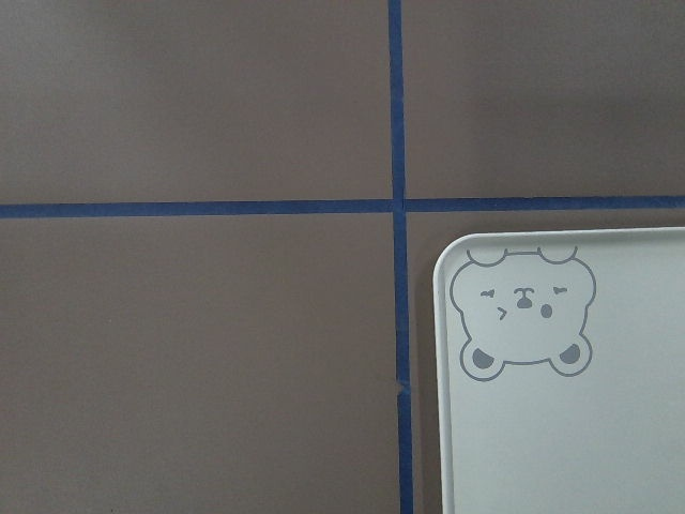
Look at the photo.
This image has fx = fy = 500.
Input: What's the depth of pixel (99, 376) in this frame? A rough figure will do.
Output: 360 millimetres.
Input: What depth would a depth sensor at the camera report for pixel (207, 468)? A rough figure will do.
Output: 363 millimetres.
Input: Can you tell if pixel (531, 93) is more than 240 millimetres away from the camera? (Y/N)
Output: Y.
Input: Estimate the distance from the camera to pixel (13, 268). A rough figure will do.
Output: 359 millimetres.
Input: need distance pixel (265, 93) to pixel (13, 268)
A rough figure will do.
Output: 223 millimetres.
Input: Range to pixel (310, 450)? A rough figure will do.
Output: 367 millimetres.
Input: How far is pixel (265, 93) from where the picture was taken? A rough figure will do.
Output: 371 millimetres.
